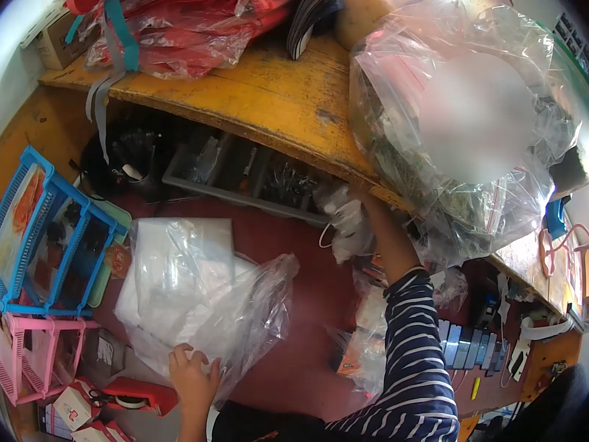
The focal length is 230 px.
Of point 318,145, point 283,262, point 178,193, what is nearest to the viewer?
point 318,145

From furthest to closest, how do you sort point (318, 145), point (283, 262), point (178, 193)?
point (178, 193) → point (283, 262) → point (318, 145)

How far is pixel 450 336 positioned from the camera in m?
0.57

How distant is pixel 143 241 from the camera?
0.46 meters

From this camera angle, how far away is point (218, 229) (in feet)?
1.74

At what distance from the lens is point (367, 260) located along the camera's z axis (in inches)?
21.57

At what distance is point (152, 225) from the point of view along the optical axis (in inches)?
18.60

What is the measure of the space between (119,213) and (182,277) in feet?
0.86

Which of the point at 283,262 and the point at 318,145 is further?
the point at 283,262

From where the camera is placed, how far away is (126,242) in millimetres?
490

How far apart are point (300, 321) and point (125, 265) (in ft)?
1.53

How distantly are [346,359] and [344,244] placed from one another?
286mm

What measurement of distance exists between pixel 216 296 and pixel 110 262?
30.1 cm

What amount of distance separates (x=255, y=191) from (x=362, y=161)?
15.08 inches

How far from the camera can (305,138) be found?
188 mm

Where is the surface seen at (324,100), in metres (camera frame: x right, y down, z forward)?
(0.032, -0.123, 0.210)

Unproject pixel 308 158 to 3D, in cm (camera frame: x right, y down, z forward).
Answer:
(1.2, -5.5, 19.3)

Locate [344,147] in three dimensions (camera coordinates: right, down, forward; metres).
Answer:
(0.046, -0.065, 0.193)

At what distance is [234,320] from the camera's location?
0.44m

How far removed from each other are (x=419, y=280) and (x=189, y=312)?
434mm

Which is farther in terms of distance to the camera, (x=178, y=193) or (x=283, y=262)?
(x=178, y=193)

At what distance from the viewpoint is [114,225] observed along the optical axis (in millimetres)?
441
